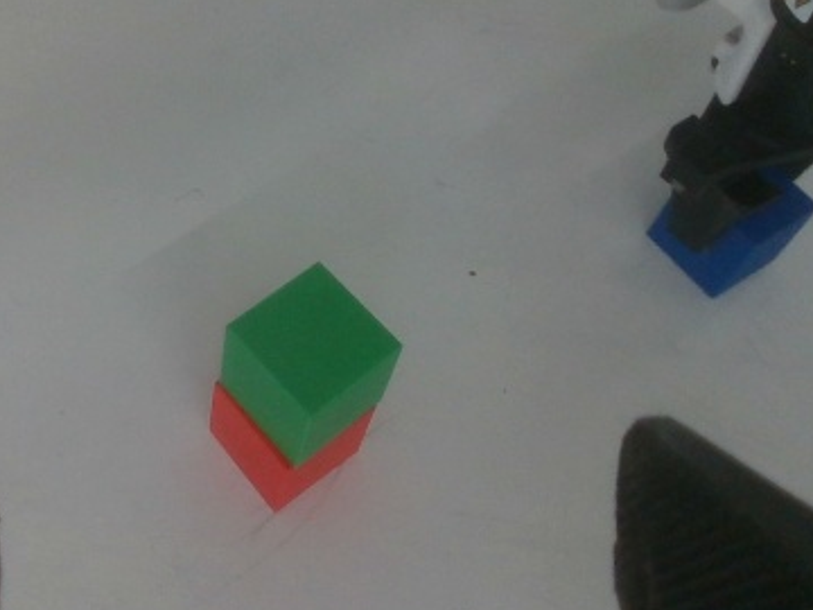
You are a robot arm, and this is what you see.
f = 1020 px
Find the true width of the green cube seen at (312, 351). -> 6.5 cm, roughly.
